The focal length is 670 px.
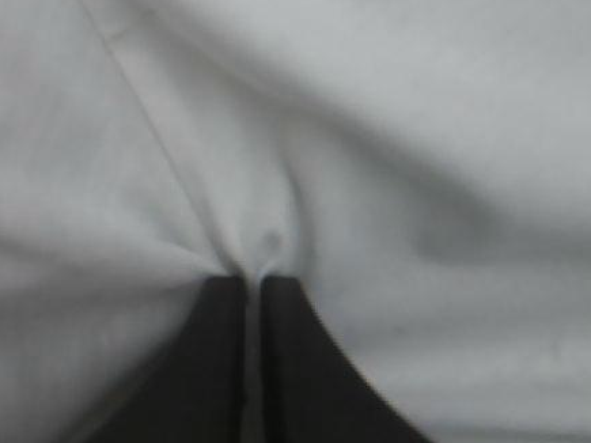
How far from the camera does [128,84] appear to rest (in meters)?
0.113

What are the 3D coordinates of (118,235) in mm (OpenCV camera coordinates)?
(-30, 2, 114)

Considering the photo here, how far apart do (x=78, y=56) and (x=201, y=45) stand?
21 mm

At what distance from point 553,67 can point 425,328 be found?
0.052 meters

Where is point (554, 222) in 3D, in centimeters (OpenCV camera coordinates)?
(4.5, 0.0, 12.2)

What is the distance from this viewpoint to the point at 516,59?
0.389 feet

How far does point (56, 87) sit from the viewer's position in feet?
0.362

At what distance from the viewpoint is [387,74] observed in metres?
0.114

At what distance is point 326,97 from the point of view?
11.2 cm

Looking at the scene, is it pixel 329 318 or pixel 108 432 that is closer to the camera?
pixel 108 432

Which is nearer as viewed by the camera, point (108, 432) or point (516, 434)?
point (108, 432)

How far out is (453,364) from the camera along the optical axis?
0.424ft

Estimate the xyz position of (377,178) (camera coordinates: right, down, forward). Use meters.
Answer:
(0.014, -0.008, 0.119)

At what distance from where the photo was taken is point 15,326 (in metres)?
0.119

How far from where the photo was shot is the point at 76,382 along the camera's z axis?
0.401 feet

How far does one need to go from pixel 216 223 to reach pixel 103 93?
0.098 feet

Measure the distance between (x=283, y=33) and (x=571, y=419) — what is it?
88 millimetres

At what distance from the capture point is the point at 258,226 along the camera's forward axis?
0.392ft

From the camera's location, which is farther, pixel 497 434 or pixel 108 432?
pixel 497 434
